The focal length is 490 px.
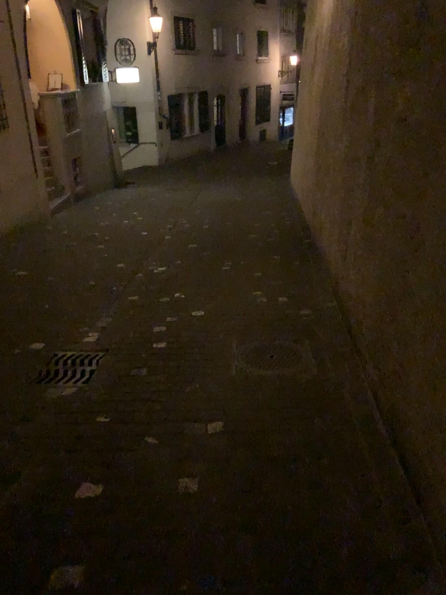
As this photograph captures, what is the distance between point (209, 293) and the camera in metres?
4.51

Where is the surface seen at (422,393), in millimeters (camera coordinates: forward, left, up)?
(1890, -768, -389)

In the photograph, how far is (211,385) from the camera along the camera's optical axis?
289 cm

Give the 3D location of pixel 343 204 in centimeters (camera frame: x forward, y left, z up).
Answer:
(390, -96, 68)

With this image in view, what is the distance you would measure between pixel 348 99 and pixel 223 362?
2260 millimetres

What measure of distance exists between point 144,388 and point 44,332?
4.21 feet

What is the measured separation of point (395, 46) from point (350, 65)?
55.8 inches

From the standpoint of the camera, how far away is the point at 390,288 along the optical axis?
90.6 inches

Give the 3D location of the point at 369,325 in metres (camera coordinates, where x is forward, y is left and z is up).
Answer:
(2.74, -0.82, -0.19)

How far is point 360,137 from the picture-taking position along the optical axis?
3229 mm

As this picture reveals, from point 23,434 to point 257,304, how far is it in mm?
2237

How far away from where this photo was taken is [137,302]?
437cm

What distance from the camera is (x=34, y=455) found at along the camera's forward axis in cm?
230

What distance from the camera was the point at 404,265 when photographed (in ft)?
6.92

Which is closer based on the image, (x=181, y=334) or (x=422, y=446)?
(x=422, y=446)

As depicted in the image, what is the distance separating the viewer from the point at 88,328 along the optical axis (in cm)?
386

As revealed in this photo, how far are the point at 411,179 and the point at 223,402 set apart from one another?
1473 mm

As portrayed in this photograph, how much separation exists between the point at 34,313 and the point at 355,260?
263 cm

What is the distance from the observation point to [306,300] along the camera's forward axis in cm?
421
